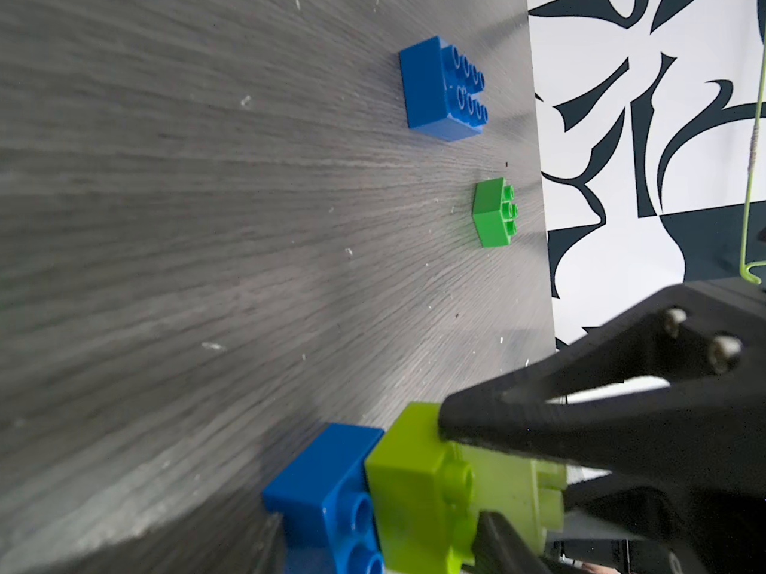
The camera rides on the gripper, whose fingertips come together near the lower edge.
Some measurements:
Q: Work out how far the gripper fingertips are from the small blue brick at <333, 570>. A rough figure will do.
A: It's 1 cm.
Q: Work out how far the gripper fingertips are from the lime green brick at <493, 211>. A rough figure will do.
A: It's 21 cm.
